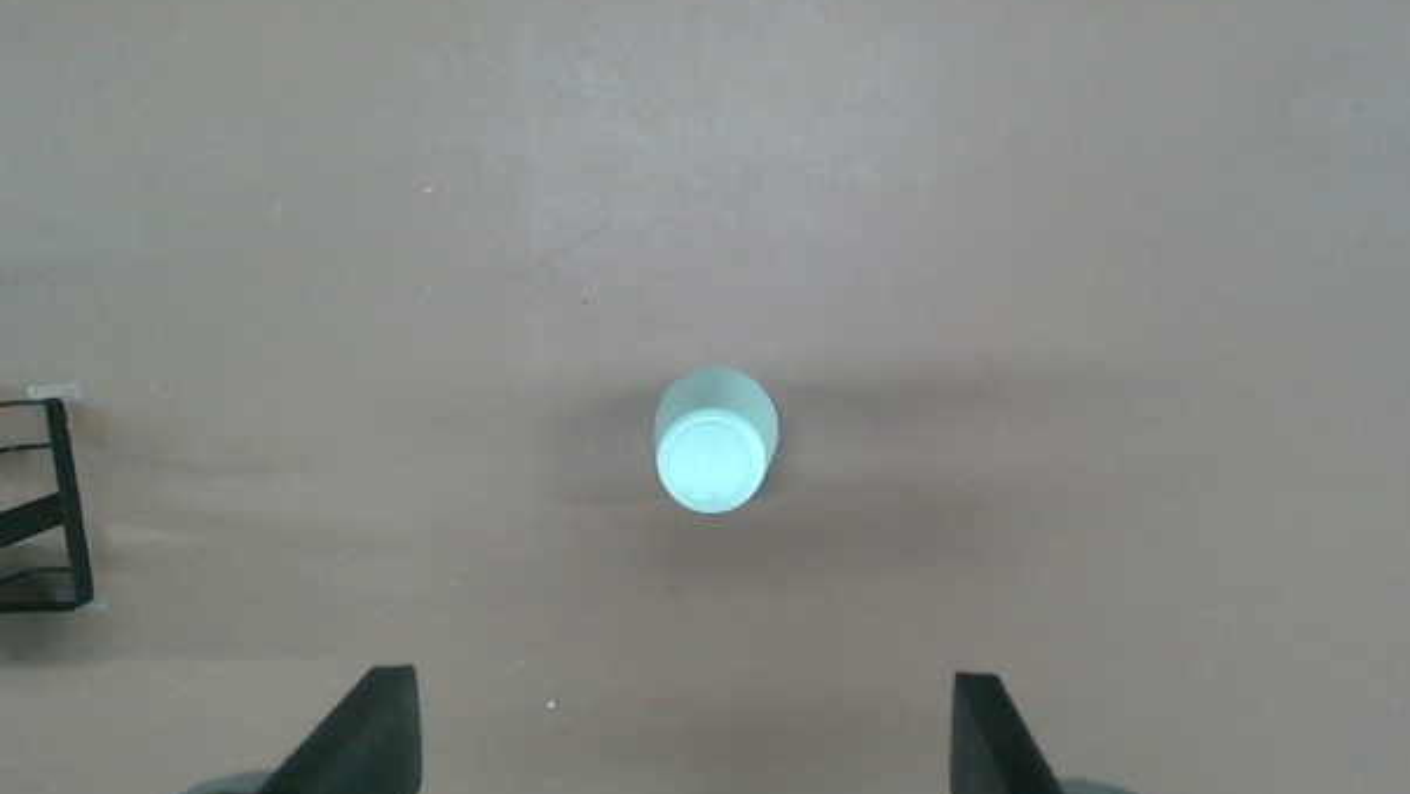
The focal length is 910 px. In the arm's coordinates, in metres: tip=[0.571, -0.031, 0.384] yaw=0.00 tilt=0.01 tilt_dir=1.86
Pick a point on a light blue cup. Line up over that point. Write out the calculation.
Light blue cup: at (715, 418)
Where the gripper would land: (730, 417)
Gap right in the image ≈ -0.008 m
Gap up in the image ≈ 0.000 m
Image right, in the arm's axes = (cos(yaw), sin(yaw)) = (cos(0.00), sin(0.00)) = (1.000, 0.000)
Image up, in the arm's axes = (-sin(yaw), cos(yaw)) = (0.000, 1.000)
Move = gap right × image right + gap up × image up = -0.008 × (1.000, 0.000) + 0.000 × (0.000, 1.000) = (-0.008, 0.000) m
New position = tip + move = (0.571, -0.031) + (-0.008, 0.000) = (0.563, -0.031) m
Length of the move = √((-0.008)² + 0.000²) = 0.008 m
Lined up to begin with (within 0.02 m)? 0.008 < 0.02, so yes
